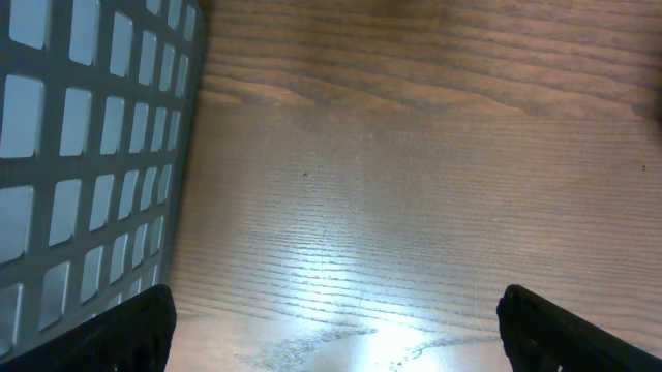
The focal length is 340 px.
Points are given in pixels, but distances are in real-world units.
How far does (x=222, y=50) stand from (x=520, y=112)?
0.24 m

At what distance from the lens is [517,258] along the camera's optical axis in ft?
0.88

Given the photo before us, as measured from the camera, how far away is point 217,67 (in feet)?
0.87

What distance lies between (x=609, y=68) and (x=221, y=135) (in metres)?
0.30

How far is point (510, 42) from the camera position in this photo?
25.1 centimetres

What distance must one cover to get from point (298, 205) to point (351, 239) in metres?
0.05

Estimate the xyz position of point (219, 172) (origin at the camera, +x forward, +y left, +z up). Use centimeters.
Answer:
(27.5, 9.3, 1.2)

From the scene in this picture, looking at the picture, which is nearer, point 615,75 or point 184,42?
point 184,42

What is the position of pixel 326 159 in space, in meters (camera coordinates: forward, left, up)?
(0.269, 0.006, 0.022)

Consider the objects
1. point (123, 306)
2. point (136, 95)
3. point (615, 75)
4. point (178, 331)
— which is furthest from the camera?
point (178, 331)

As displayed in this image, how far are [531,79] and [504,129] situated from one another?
42mm

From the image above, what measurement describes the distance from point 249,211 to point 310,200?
0.05 meters

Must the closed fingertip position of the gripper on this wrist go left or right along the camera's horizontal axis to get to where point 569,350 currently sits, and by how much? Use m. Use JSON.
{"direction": "right", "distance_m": 0.046}

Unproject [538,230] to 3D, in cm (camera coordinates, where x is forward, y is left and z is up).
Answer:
(26.5, -16.2, -3.5)

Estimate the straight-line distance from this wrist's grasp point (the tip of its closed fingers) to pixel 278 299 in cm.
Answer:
20.3

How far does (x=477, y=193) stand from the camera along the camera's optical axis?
265mm

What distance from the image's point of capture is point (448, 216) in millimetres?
268

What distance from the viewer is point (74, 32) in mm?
125

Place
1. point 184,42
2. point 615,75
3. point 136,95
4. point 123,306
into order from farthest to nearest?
1. point 615,75
2. point 184,42
3. point 136,95
4. point 123,306

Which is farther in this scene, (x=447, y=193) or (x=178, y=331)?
(x=178, y=331)

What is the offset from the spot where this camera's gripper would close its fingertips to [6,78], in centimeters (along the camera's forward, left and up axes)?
(0.7, 10.0, 6.7)

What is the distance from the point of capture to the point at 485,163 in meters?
0.26

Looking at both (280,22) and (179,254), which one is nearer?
(280,22)

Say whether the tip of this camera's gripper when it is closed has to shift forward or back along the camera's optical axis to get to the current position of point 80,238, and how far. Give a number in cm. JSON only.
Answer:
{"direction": "forward", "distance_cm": 5.4}

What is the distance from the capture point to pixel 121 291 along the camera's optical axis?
0.649 ft

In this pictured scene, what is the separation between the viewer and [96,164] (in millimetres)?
151

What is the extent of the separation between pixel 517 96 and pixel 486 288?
0.15 meters
